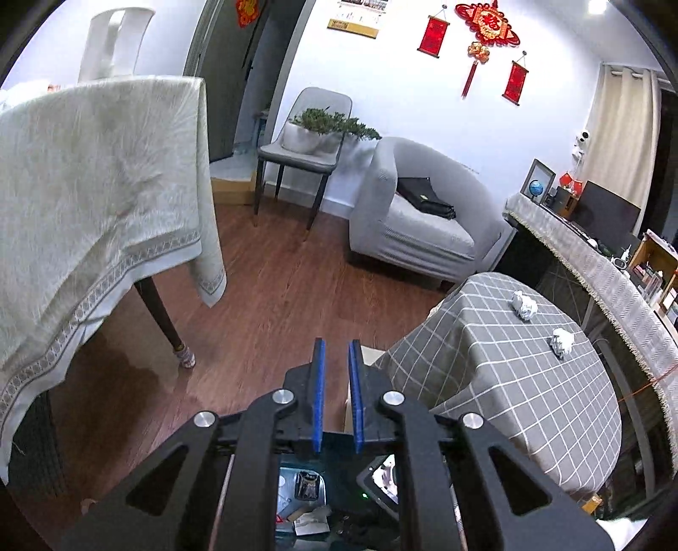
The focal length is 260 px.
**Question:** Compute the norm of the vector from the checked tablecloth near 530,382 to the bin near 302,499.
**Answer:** 546 mm

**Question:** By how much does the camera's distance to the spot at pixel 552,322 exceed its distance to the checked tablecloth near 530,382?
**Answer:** 158 mm

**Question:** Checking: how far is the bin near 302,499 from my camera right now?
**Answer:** 450 mm

